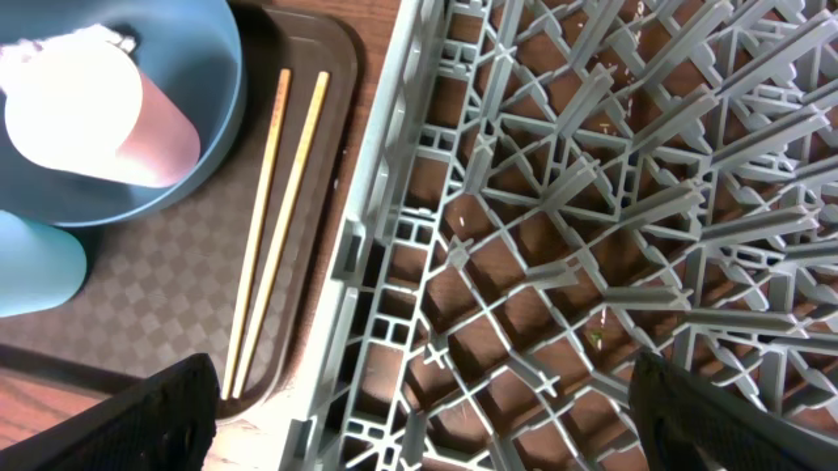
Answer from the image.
How far to the side of the end effector does the pale pink cup lie? left by 6.8 inches
In the tool frame, what's the up-or-down component of the offset to the pale pink cup from the tool axis? up by 1.2 inches
Work out how far left or right the dark brown serving tray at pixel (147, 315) is from the claw. left by 7.6 inches
What's the depth to the pale pink cup? 9.0 inches
How far back from the lens is the dark brown serving tray? 11.8 inches
